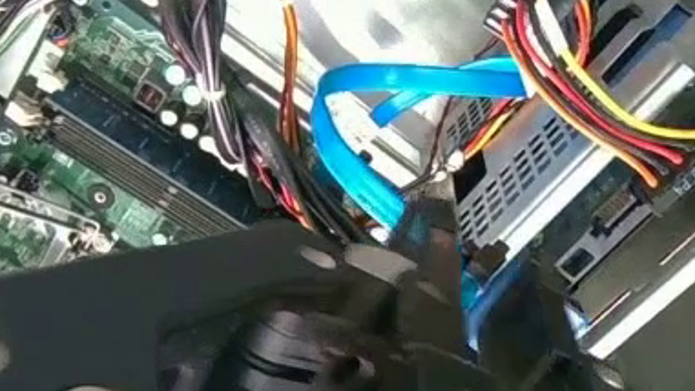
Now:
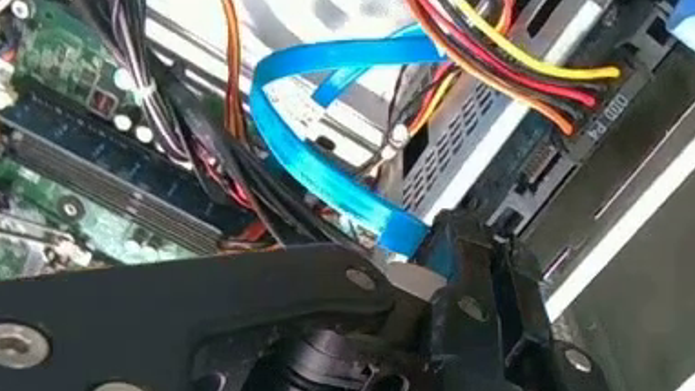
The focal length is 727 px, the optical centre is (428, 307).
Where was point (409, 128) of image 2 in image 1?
[463, 154]
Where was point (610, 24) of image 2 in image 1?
[692, 86]
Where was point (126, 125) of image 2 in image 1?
[172, 120]
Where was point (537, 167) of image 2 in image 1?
[613, 212]
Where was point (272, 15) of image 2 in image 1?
[325, 28]
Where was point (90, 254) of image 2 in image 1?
[112, 243]
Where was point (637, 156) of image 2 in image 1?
out of view
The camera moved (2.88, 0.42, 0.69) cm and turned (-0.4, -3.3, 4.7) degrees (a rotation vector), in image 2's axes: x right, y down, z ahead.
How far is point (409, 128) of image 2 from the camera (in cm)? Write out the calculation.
Match in image 1: (463, 154)
Lens distortion: small
Corrected for the turn = (463, 154) rotated by (0.4, 3.3, -4.7) degrees = (492, 144)
Disparity in x = 492 - 409 = 83 px
Pixels from centre = 492 - 428 = 64 px
Depth = (focal length * move right - pixels from centre * move ahead) / disparity = (727 * 2.88 - 64 * 0.69) / 83 = (2093.76 - 44.16) / 83 = 2049.6 / 83 = 24.7 cm
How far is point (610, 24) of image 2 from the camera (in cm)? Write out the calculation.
Match in image 1: (692, 86)
Lens distortion: small
Corrected for the turn = (692, 86) rotated by (0.4, 3.3, -4.7) degrees = (721, 52)
Disparity in x = 721 - 610 = 111 px
Pixels from centre = 721 - 428 = 293 px
Depth = (focal length * move right - pixels from centre * move ahead) / disparity = (727 * 2.88 - 293 * 0.69) / 111 = (2093.76 - 202.17) / 111 = 1891.59 / 111 = 17.0 cm
